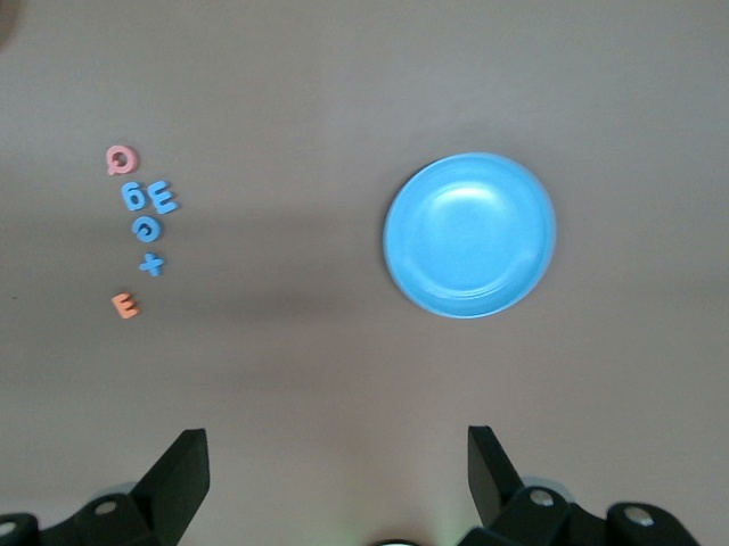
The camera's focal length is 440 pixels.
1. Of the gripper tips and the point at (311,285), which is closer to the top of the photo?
the point at (311,285)
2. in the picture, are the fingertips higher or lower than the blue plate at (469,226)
lower
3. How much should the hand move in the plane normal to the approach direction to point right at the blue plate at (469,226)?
right 13.9 cm, then up 7.4 cm
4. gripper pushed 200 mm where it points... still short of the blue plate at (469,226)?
yes
